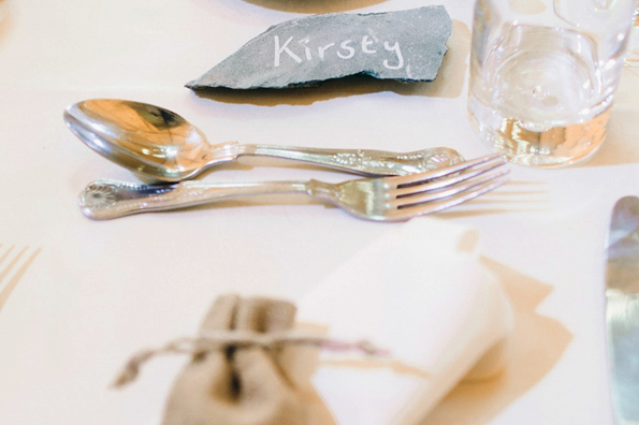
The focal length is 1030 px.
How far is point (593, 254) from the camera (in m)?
0.444
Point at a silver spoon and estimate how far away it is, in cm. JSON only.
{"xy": [190, 149], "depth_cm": 47.9}
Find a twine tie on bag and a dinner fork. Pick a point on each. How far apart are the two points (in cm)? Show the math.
Twine tie on bag: pixel (241, 340), depth ~ 37.0 cm
Dinner fork: pixel (335, 193), depth ~ 46.2 cm
Gap across the image ~ 6.9 cm
Depth gap = 46.2 - 37.0 = 9.2 cm
Distance = sqrt(gap across the image**2 + depth gap**2) = sqrt(6.9**2 + 9.2**2) = 11.5 cm
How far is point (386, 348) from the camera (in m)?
0.380
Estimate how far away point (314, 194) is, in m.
0.465
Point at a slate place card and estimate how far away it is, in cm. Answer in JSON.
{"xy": [337, 49], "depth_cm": 51.0}
